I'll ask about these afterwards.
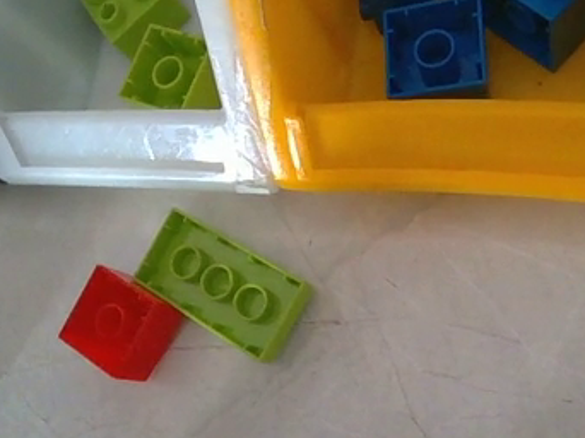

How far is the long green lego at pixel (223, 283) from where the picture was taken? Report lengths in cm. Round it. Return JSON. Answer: {"value_cm": 25}
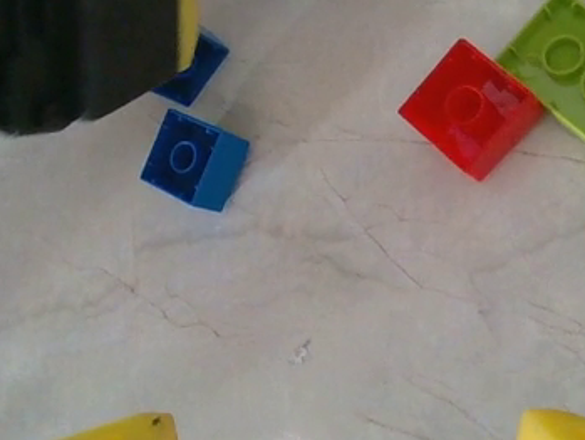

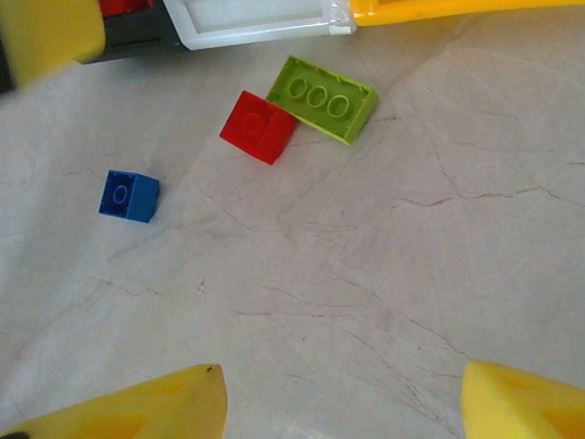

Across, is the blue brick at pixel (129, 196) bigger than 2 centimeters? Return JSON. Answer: {"value": true}
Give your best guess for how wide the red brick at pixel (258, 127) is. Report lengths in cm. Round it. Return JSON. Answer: {"value_cm": 4}
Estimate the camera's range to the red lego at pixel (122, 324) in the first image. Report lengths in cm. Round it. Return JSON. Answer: {"value_cm": 24}
